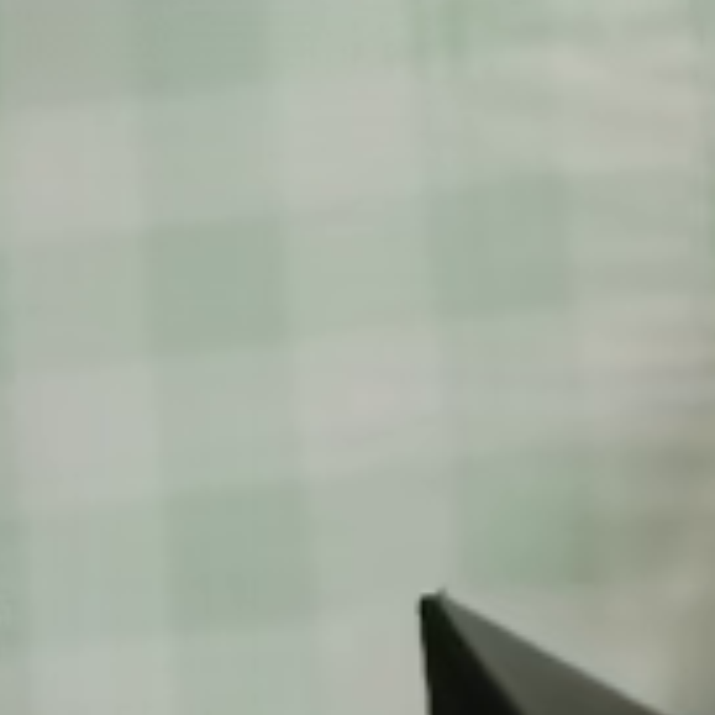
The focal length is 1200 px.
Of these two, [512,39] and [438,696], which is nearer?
[438,696]

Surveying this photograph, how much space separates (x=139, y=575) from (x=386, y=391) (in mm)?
88

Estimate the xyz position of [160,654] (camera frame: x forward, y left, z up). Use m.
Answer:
(0.334, 0.055, -0.084)

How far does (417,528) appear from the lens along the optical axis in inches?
13.53

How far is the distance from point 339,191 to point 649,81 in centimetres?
9.2

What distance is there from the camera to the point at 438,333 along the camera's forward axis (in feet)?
1.149

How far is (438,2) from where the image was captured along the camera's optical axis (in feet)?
1.186

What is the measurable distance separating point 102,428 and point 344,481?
0.071 m

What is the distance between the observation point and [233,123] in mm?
354

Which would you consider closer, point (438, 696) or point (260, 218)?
point (438, 696)

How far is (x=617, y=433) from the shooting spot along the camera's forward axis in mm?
350

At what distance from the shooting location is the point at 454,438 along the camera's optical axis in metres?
0.346

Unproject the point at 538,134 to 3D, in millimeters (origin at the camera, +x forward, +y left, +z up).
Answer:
(357, -51, 64)

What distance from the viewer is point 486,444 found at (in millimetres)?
347

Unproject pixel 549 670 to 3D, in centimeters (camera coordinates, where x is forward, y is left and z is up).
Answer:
(16.8, -2.6, -4.3)

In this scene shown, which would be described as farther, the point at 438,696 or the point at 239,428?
the point at 239,428

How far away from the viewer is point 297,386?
345 millimetres

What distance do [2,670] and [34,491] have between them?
0.168 ft

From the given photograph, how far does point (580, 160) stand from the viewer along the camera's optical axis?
356 mm

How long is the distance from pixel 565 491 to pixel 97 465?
0.132 meters

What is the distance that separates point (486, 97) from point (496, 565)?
0.134 meters
